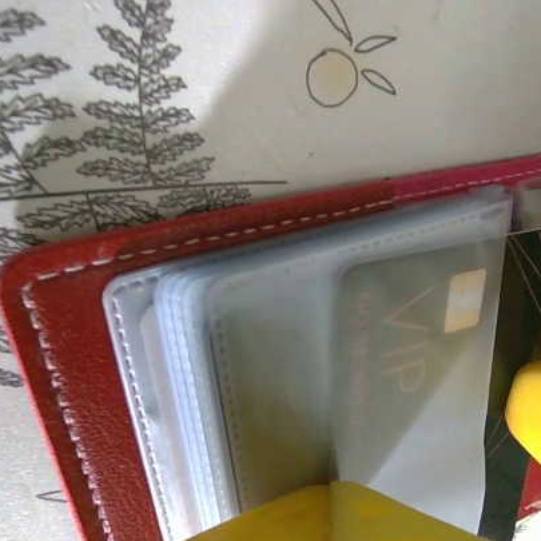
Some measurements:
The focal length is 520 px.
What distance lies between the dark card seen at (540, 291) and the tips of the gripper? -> About 0.059 meters.
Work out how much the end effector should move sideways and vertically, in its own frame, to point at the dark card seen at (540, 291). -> Right by 0.042 meters, then up by 0.031 meters.
